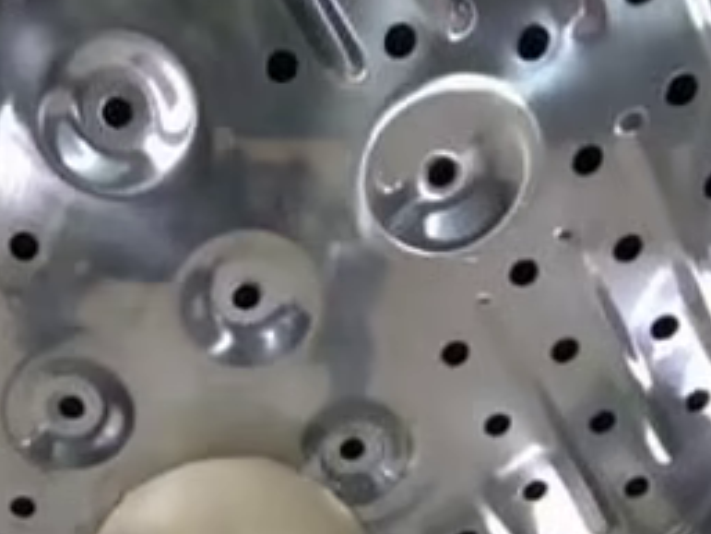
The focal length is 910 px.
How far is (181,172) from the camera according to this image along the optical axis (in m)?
0.200

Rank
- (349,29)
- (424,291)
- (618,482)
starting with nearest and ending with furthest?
1. (349,29)
2. (424,291)
3. (618,482)

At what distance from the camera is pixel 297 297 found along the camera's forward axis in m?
0.217

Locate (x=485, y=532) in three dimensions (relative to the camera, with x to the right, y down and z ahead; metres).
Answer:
(0.035, 0.073, 0.255)

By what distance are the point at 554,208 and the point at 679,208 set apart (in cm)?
2.9

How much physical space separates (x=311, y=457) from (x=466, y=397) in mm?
42

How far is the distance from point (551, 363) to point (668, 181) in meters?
0.050

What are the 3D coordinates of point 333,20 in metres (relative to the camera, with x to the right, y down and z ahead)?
(-0.006, -0.050, 0.195)

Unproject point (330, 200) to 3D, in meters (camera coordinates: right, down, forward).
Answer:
(-0.006, -0.015, 0.209)

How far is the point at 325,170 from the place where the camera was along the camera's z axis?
0.678ft

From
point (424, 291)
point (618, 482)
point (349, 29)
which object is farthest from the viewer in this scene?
point (618, 482)

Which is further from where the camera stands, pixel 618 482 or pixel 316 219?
pixel 618 482

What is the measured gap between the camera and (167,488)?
0.218m

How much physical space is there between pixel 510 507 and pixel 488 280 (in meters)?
0.068

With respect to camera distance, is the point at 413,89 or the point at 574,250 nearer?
the point at 413,89

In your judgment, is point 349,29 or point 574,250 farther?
point 574,250

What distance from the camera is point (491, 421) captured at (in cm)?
24.4

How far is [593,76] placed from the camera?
0.211 metres

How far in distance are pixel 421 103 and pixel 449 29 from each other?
0.62 inches

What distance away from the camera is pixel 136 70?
190 millimetres

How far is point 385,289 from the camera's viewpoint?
0.724 ft

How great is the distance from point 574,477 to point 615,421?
0.73 inches

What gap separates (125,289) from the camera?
20.8 cm
